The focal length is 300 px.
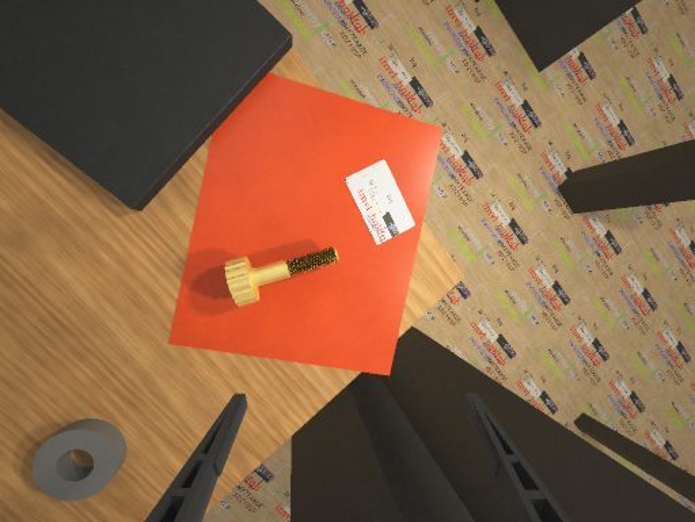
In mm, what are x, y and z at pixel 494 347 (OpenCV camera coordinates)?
(696, 407, 1413)

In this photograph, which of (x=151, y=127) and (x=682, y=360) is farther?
(x=682, y=360)

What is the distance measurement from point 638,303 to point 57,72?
2226 millimetres

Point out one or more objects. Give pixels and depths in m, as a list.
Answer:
- box [132, 79]: 0.282 m
- bolt [269, 273]: 0.300 m
- card [380, 201]: 0.351 m

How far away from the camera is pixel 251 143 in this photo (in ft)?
1.060

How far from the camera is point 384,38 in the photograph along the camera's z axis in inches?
49.15

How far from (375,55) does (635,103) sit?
4.421 feet

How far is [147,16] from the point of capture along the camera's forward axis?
0.282 metres

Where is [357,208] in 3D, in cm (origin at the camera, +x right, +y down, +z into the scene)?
(1.2, -6.1, 34.8)

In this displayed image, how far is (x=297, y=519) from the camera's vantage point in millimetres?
741

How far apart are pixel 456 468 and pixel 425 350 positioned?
405mm

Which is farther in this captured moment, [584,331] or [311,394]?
[584,331]

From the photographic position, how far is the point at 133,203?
0.288m

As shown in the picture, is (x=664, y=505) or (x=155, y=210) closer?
(x=155, y=210)

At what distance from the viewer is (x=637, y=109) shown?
149.4cm

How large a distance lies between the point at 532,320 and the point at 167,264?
1.590 m

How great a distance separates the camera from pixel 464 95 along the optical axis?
132.5cm

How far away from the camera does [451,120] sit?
1.319 metres
